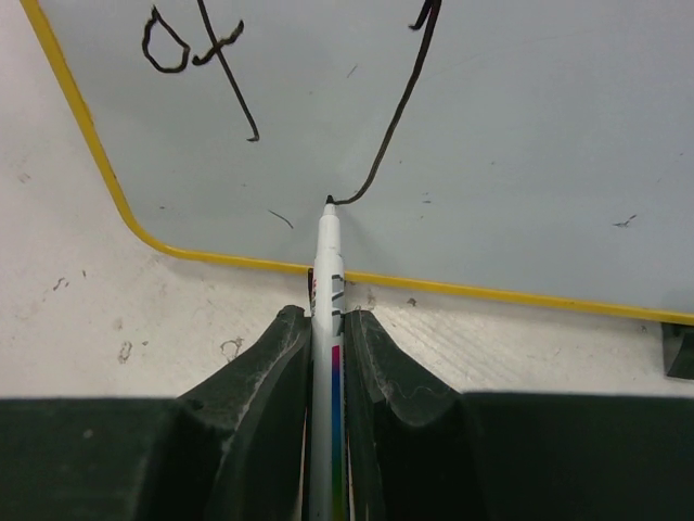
Query: Please report the distance between the lens and the slim white marker seen at (328, 266). Use centimeters.
Result: 15 centimetres.
Query: camera to pixel (235, 379) distance pls
Use centimeters.
Result: 8 centimetres.
Query: checking depth order, pixel (657, 357) or the long curved black stroke seen at (402, 109) nearer the camera?
Result: The long curved black stroke seen at (402, 109).
Query: Is pixel (351, 86) nearer than 10 centimetres to the camera or not? True or false?
Result: False.
Query: is pixel (266, 211) more distant from the lens than pixel (595, 101)
True or false?
Result: True.
Query: Give the depth of pixel (604, 59) relative to the camera. Use centimeters.
Result: 13 centimetres.
